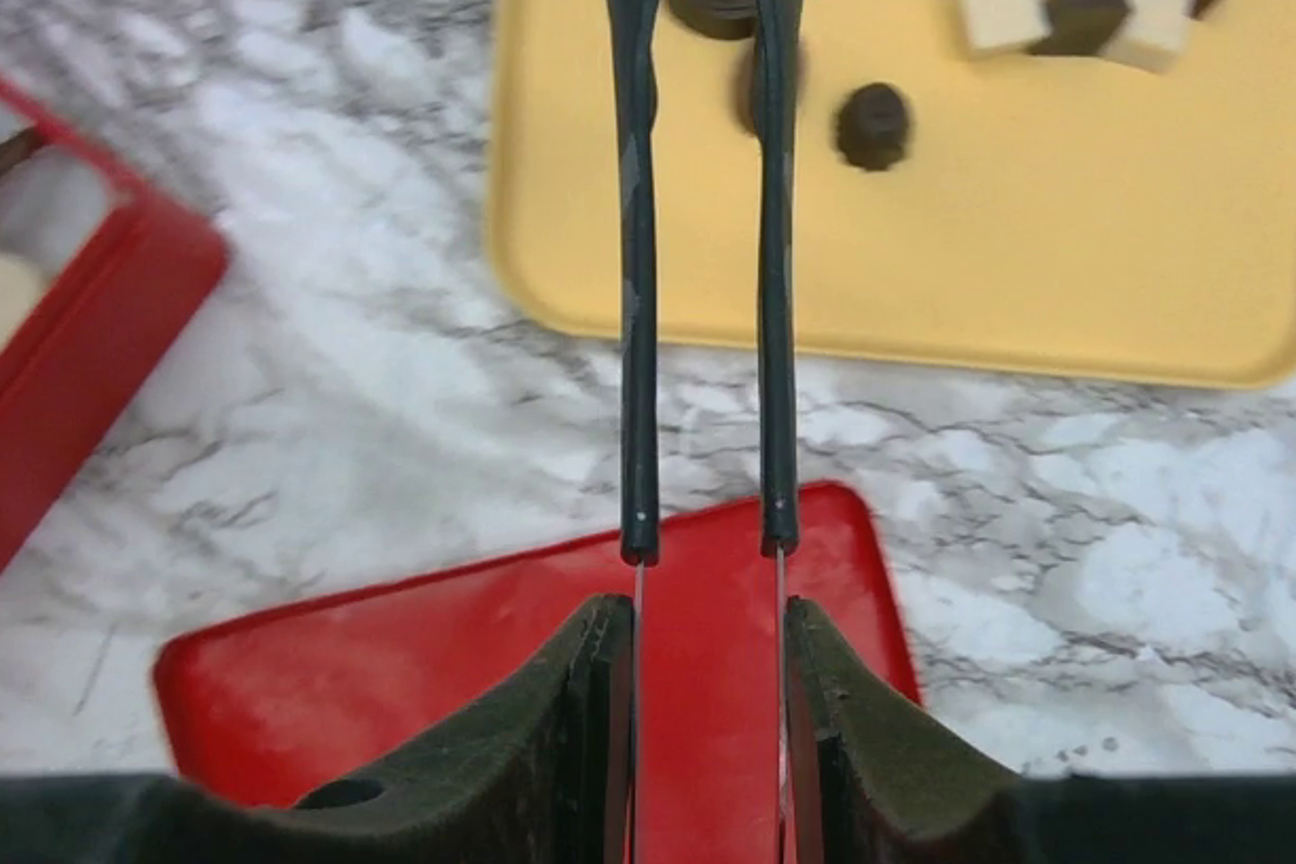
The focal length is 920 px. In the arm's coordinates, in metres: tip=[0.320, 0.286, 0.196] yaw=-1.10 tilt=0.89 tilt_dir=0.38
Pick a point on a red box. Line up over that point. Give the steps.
Red box: pixel (9, 447)
Spot straight below the gripper: (674, 560)
Offset right in the image ≈ -0.192 m
Offset up in the image ≈ 0.037 m
Image right, in the arm's axes = (cos(yaw), sin(yaw)) = (cos(-1.10), sin(-1.10)) = (0.454, -0.891)
Image up, in the arm's axes = (-sin(yaw), cos(yaw)) = (0.891, 0.454)
Move = offset right × image right + offset up × image up = -0.192 × (0.454, -0.891) + 0.037 × (0.891, 0.454) = (-0.054, 0.188) m
Target = tip + move = (0.320, 0.286) + (-0.054, 0.188) = (0.266, 0.474) m
Distance to move = √((-0.054)² + 0.188²) = 0.196 m
Lined up to begin with (within 0.02 m)? 0.196 ≥ 0.02, so no
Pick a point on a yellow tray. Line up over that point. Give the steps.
Yellow tray: pixel (1095, 229)
Spot straight below the gripper: (674, 560)
Offset right in the image ≈ 0.156 m
Offset up in the image ≈ 0.119 m
Image right, in the arm's axes = (cos(yaw), sin(yaw)) = (cos(-1.10), sin(-1.10)) = (0.454, -0.891)
Image up, in the arm's axes = (-sin(yaw), cos(yaw)) = (0.891, 0.454)
Move = offset right × image right + offset up × image up = 0.156 × (0.454, -0.891) + 0.119 × (0.891, 0.454) = (0.177, -0.085) m
Target = tip + move = (0.320, 0.286) + (0.177, -0.085) = (0.497, 0.201) m
Distance to move = √(0.177² + (-0.085)²) = 0.196 m
Lined up to begin with (within 0.02 m)? 0.196 ≥ 0.02, so no
